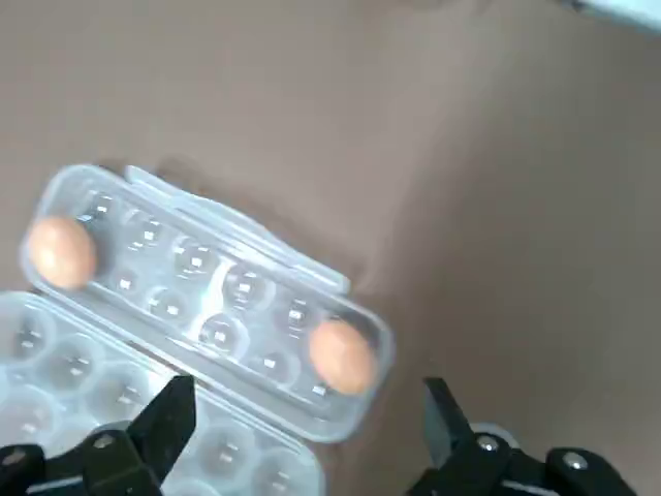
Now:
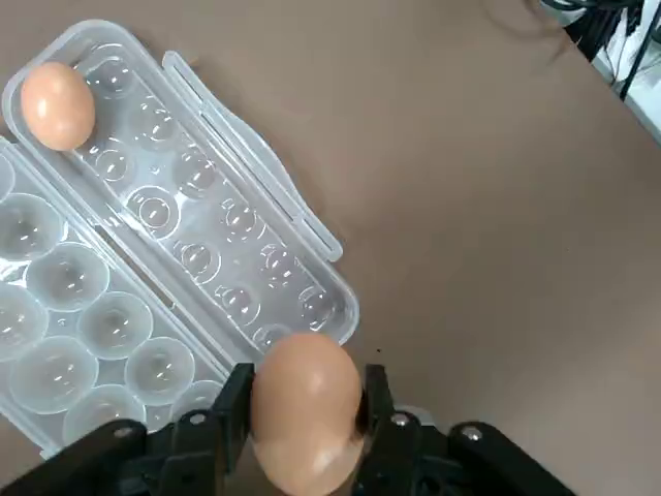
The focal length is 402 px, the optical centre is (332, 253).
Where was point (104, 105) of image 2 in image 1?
[102, 233]
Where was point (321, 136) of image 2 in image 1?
[292, 180]
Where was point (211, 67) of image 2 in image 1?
[173, 163]
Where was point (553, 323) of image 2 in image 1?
[616, 270]
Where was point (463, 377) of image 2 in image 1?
[536, 363]
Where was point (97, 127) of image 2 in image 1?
[102, 254]
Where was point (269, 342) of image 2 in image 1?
[319, 393]
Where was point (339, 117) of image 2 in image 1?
[301, 155]
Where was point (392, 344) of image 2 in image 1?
[444, 354]
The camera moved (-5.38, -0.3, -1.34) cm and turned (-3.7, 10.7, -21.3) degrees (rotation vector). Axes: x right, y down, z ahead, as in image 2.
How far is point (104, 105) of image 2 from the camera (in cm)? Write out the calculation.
Match in image 1: (102, 233)
Lens distortion: small
With the camera's turn undone = (102, 233) rotated by (3.7, -10.7, 21.3) degrees = (20, 93)
Disparity in x = 20 - 104 = -84 px
Pixels from centre = 20 - 332 = -312 px
Depth = (focal length * move right - pixels from centre * move ahead) / disparity = (402 * (-5.38) - (-312) * (-1.34)) / (-84) = (-2162.76 - 418.08) / (-84) = -2580.84 / (-84) = 30.7 cm
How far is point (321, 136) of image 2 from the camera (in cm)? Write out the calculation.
Match in image 1: (292, 180)
Lens distortion: small
With the camera's turn undone = (292, 180) rotated by (3.7, -10.7, 21.3) degrees = (251, 126)
Disparity in x = 251 - 321 = -70 px
Pixels from centre = 251 - 332 = -81 px
Depth = (focal length * move right - pixels from centre * move ahead) / disparity = (402 * (-5.38) - (-81) * (-1.34)) / (-70) = (-2162.76 - 108.54) / (-70) = -2271.3 / (-70) = 32.4 cm
